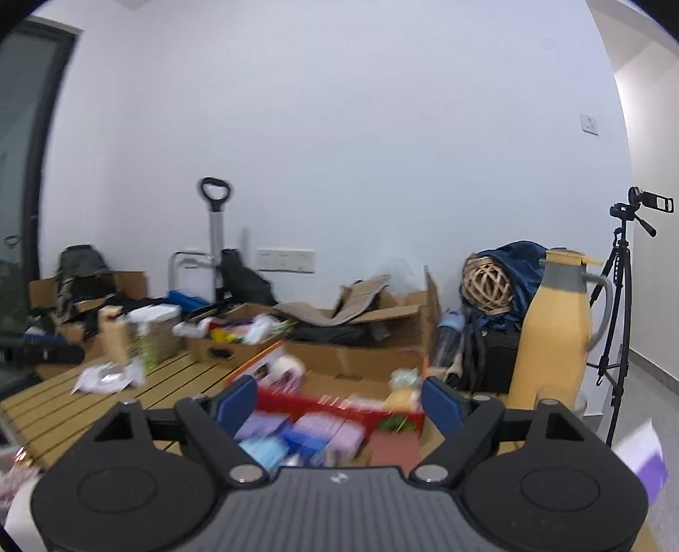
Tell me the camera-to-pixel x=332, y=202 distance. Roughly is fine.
118 centimeters
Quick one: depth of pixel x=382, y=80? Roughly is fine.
102 centimeters
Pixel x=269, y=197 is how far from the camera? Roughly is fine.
124 centimeters
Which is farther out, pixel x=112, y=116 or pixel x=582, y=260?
Pixel x=112, y=116
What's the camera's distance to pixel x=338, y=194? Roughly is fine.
117 centimeters
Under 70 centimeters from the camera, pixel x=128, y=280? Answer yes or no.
No
